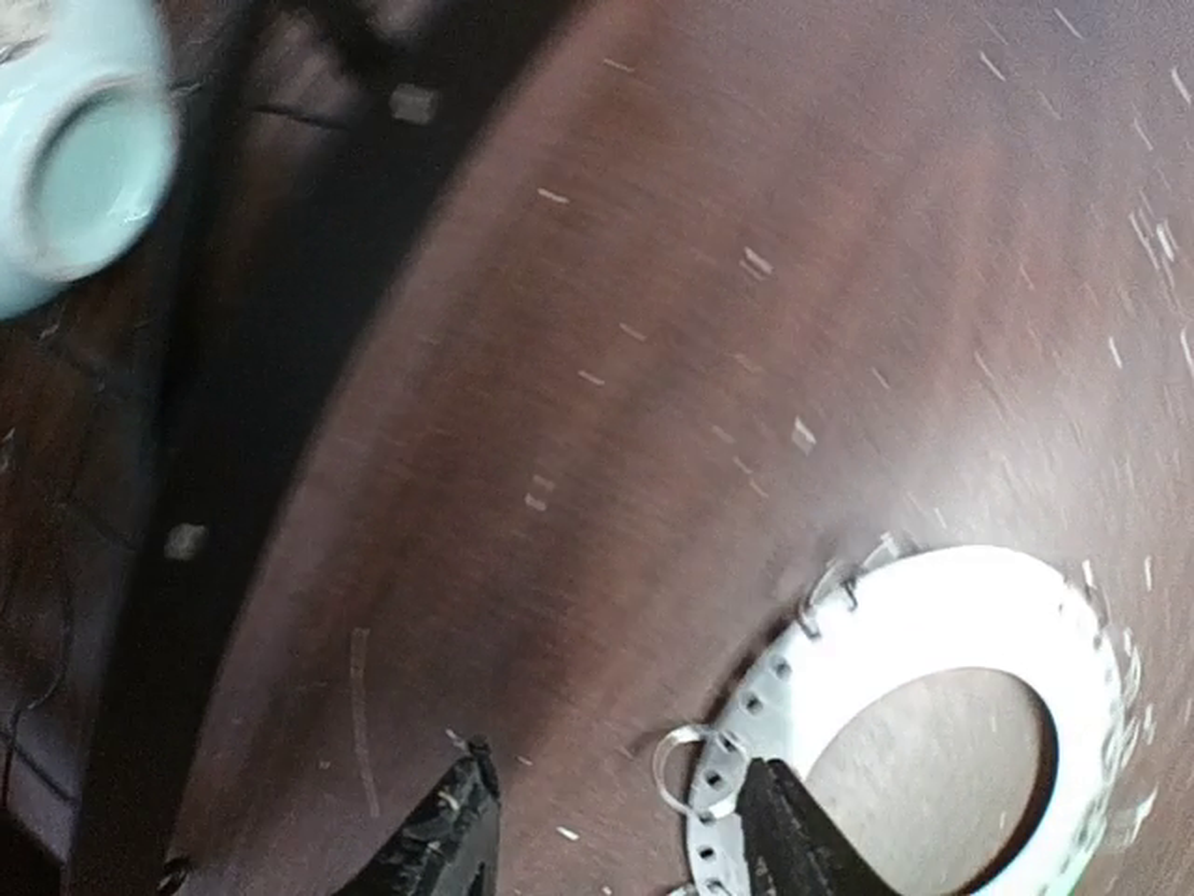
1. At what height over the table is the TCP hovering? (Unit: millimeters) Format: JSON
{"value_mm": 55}
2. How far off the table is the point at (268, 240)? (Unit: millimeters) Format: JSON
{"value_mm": 0}
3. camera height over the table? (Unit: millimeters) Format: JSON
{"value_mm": 151}
